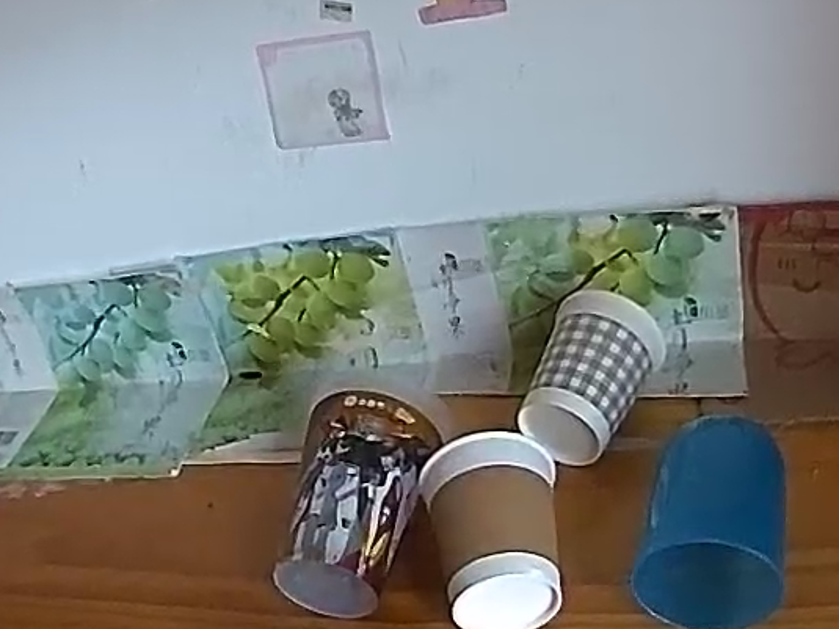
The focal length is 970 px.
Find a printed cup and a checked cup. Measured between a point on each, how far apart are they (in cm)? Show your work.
Printed cup: at (353, 499), depth ≈ 48.4 cm
Checked cup: at (593, 369), depth ≈ 52.9 cm
Gap in the image plane ≈ 14.9 cm
Depth gap = 52.9 − 48.4 = 4.5 cm
Distance = √(gap in the image plane² + depth gap²) = √(14.9² + 4.5²) = 15.6 cm
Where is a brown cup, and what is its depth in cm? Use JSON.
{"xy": [494, 534], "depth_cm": 44.7}
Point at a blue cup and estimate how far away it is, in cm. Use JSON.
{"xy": [711, 523], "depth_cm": 40.8}
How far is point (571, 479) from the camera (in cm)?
54.3
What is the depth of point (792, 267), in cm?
55.6
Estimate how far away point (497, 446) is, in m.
0.48
